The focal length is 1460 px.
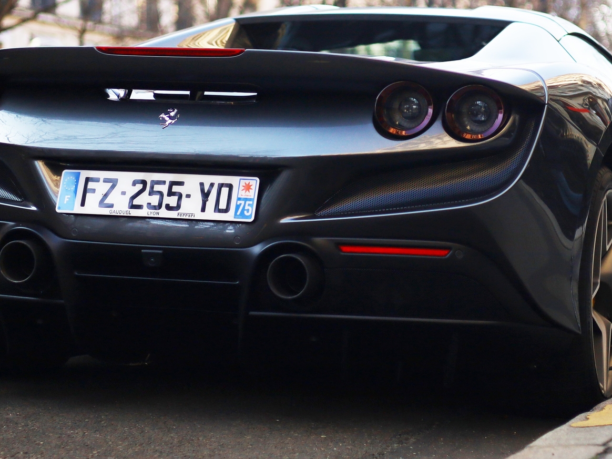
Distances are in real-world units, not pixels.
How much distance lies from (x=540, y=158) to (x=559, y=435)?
77 cm

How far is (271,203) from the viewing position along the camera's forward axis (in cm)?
391

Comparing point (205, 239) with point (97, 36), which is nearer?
point (205, 239)

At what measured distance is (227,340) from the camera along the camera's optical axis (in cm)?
407

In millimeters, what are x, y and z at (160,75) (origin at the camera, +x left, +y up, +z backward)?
(408, 431, -4085)

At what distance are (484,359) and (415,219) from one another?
49cm

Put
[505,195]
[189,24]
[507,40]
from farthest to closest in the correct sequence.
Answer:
[189,24] > [507,40] > [505,195]

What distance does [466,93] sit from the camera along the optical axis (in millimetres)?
3907

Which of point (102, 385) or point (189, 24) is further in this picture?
point (189, 24)

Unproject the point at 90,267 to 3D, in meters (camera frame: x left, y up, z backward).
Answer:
(0.59, -0.10, -4.02)

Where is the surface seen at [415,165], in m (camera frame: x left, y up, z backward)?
(-0.29, 0.17, -3.87)

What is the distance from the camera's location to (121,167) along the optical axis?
13.3ft

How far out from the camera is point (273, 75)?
3.97 metres

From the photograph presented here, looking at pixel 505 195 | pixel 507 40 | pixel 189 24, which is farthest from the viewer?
pixel 189 24

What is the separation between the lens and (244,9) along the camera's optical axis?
1737 inches

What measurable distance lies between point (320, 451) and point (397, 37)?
58.8 inches

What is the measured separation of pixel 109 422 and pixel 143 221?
0.63 m

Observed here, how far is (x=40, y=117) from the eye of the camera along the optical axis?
420 centimetres

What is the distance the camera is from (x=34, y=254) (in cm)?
407

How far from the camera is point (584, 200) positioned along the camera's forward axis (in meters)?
4.12

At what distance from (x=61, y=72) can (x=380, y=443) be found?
4.53 ft

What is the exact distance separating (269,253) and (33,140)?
788 mm

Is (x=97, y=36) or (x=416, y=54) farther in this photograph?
(x=97, y=36)
